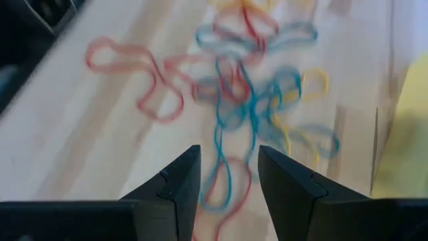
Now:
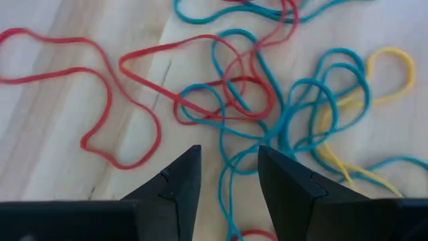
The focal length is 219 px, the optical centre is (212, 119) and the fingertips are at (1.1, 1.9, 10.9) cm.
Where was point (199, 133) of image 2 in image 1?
[205, 105]
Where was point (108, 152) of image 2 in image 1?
[151, 112]
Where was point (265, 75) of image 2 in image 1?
[245, 78]
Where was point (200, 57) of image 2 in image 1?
[209, 65]
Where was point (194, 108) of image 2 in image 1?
[204, 91]
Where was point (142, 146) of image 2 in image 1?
[172, 110]
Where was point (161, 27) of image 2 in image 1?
[187, 45]
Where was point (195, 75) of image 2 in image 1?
[205, 74]
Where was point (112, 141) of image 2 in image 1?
[154, 106]
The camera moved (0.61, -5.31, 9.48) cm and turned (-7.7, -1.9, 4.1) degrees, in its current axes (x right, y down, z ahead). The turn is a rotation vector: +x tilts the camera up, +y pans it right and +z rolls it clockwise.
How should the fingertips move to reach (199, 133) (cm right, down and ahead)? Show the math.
Same point in image 1: (205, 105)
Lens distortion: small
Corrected for the turn = (205, 105) rotated by (7.7, 1.9, -4.1) degrees = (210, 75)
Shift in y = 75 - 133 = -58 px
Pixels from centre = 75 - 119 = -44 px
Depth = (focal length * move down - pixels from centre * move ahead) / shift = (219 * (-5.31) - (-44) * 9.48) / (-58) = (-1162.89 - (-417.12)) / (-58) = -745.77 / (-58) = 12.9 cm
Right of the camera = (x - centre x) * depth / focal length = (199 - 212) * 12.9 / 219 = -0.8 cm
Down from the camera = (y - centre y) * depth / focal length = (133 - 119) * 12.9 / 219 = 0.8 cm
From the fingertips = (right, down, depth) - fingertips = (-0.8, 0.8, 12.9) - (1.1, 1.9, 10.9) = (-1.9, -1.1, 2.0) cm
Is that point where the fingertips would close? no
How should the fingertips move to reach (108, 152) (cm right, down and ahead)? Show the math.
Same point in image 1: (151, 112)
Lens distortion: small
Corrected for the turn = (151, 112) rotated by (7.7, 1.9, -4.1) degrees = (157, 87)
Shift in y = 87 - 152 = -65 px
Pixels from centre = 87 - 119 = -32 px
Depth = (focal length * move down - pixels from centre * move ahead) / shift = (219 * (-5.31) - (-32) * 9.48) / (-65) = (-1162.89 - (-303.36)) / (-65) = -859.53 / (-65) = 13.2 cm
Right of the camera = (x - centre x) * depth / focal length = (108 - 212) * 13.2 / 219 = -6.3 cm
Down from the camera = (y - centre y) * depth / focal length = (152 - 119) * 13.2 / 219 = 2.0 cm
From the fingertips = (right, down, depth) - fingertips = (-6.3, 2.0, 13.2) - (1.1, 1.9, 10.9) = (-7.4, 0.1, 2.3) cm
Is that point where the fingertips would close? no
